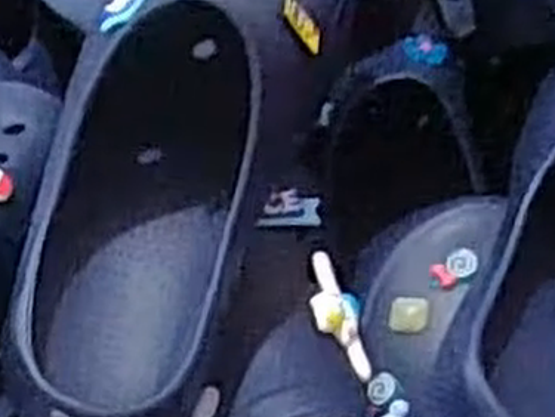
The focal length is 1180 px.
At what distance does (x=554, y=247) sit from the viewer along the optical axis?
0.645 meters

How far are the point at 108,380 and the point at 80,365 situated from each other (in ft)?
0.043

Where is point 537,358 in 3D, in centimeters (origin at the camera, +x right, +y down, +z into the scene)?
(10.5, 6.1, 48.6)

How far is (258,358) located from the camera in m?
0.510

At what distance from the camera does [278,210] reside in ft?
1.823

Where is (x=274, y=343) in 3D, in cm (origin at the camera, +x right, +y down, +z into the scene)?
(-0.1, 5.9, 51.6)

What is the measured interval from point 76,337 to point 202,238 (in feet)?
0.240

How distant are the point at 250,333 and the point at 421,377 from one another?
3.20 inches

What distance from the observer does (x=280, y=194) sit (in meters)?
0.558

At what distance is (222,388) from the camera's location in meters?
0.501

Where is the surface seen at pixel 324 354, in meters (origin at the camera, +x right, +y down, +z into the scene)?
(0.021, 0.064, 0.521)

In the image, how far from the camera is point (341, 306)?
53.5 centimetres

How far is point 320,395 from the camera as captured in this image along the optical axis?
510mm

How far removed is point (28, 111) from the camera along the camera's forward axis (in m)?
0.572

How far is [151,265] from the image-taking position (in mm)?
498
